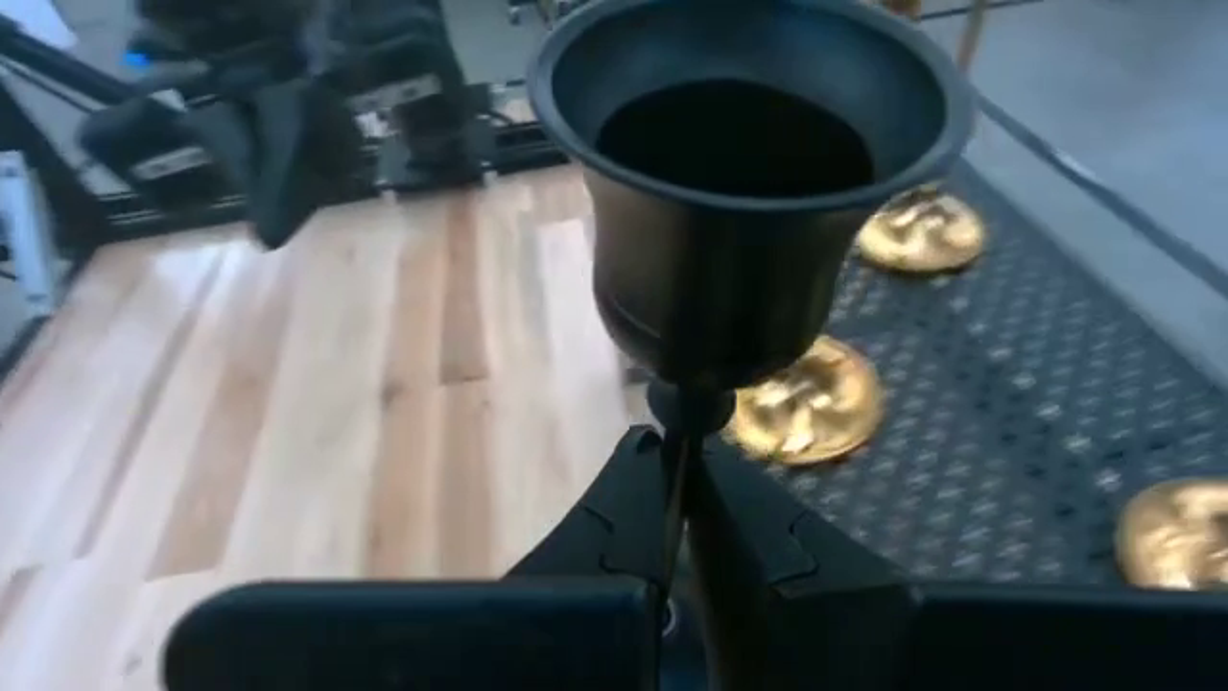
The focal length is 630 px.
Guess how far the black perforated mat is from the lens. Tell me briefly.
24.1 cm or so.
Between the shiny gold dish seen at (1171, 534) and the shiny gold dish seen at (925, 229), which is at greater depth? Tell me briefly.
The shiny gold dish seen at (925, 229) lies farther out.
